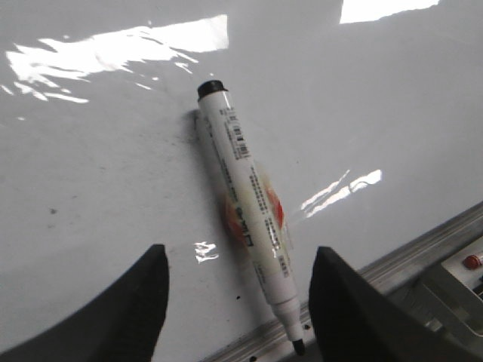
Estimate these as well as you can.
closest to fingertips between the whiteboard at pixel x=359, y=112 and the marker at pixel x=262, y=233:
The marker
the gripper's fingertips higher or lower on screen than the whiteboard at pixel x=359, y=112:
Lower
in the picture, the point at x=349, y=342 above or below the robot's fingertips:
Below
